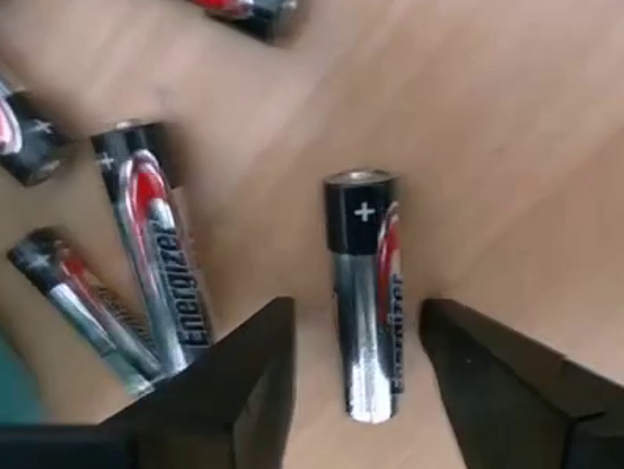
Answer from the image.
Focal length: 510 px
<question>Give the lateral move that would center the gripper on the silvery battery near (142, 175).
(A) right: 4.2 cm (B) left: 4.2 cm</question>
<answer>B</answer>
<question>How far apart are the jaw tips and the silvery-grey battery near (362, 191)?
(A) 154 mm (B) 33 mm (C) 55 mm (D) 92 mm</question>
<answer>B</answer>
